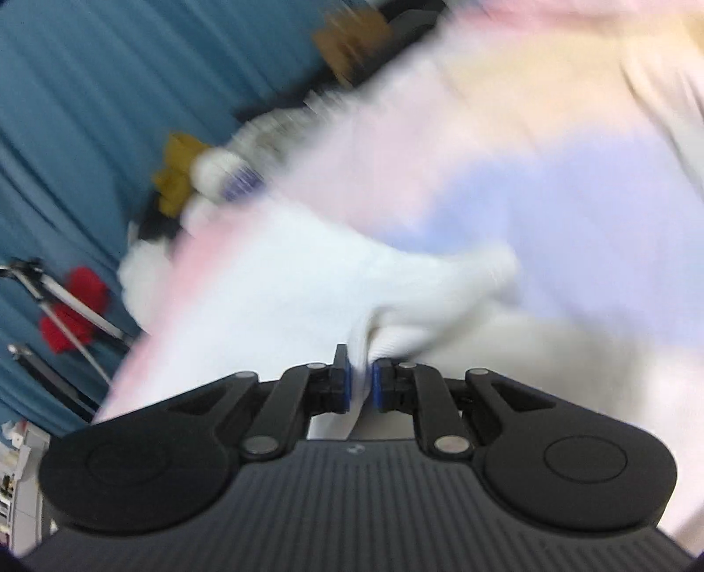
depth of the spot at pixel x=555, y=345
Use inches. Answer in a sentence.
The spot at pixel x=555, y=345 appears at a camera distance of 6 in.
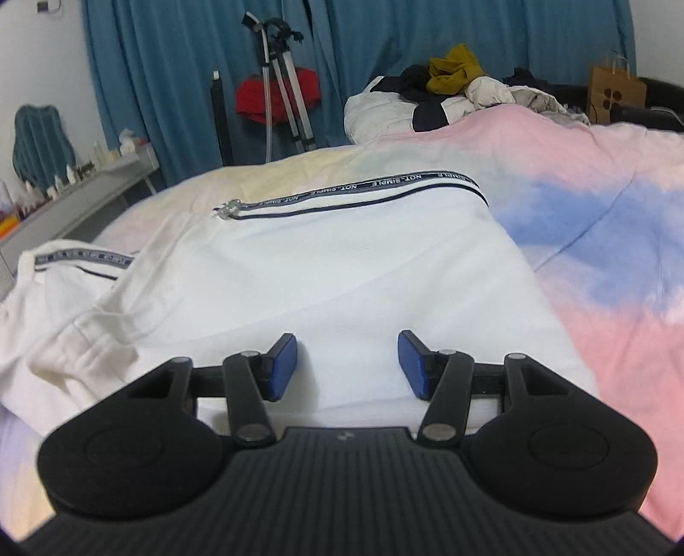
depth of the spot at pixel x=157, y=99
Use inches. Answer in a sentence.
The spot at pixel x=157, y=99 appears at a camera distance of 54 in.
